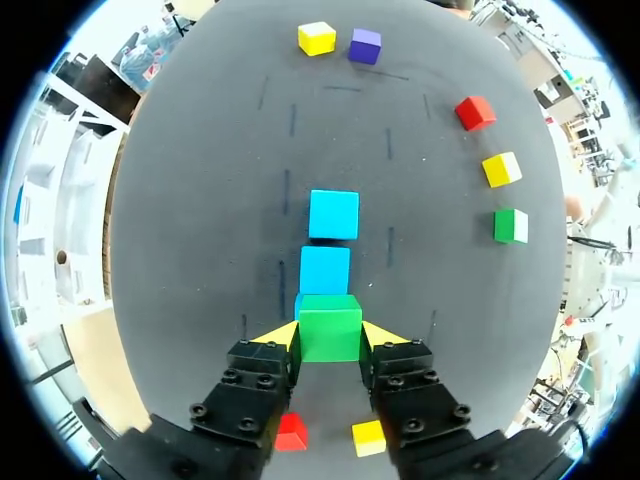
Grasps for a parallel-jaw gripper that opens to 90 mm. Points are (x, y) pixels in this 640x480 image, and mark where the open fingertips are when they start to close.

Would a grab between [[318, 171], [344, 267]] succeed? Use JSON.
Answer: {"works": true}

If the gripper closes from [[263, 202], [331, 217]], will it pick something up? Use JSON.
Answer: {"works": false, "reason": "finger_hits_object"}

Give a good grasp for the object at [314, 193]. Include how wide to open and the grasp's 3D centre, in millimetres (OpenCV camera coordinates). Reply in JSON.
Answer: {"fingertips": [[295, 217], [366, 219]], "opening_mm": 51, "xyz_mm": [1, -19, 151]}

